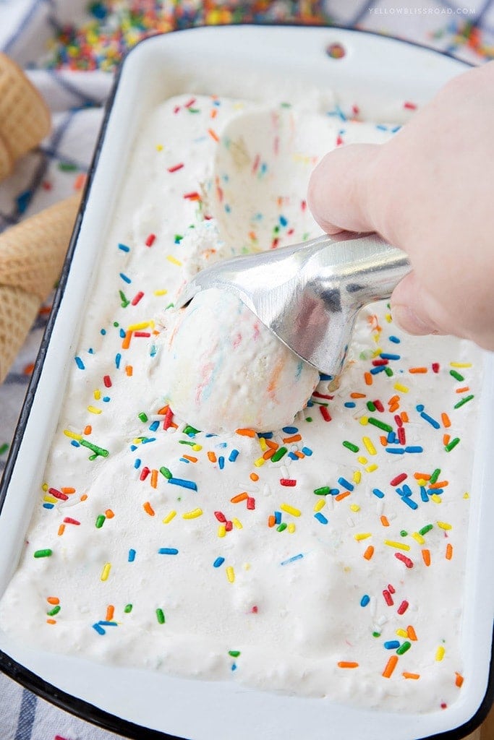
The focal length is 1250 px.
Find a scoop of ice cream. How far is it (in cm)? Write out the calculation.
Location: (229, 367)
Opposite edges: (164, 322), (296, 412)
Span in pixels = sqrt((296 - 164)^2 + (412 - 322)^2) = 160 px
Actual span: about 4.8 cm
Distance = focal length * actual span / span in pixels = 1250 * 4.8 / 160 = 37.5 cm
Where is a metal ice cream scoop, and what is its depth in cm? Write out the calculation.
Location: (311, 290)
Opposite edges: (176, 304), (409, 271)
Span in pixels = sqrt((409 - 176)^2 + (304 - 271)^2) = 235 px
Actual span: about 7.0 cm
Distance = focal length * actual span / span in pixels = 1250 * 7.0 / 235 = 37.2 cm
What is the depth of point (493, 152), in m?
0.29
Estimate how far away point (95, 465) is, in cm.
37.8
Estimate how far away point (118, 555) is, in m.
0.36
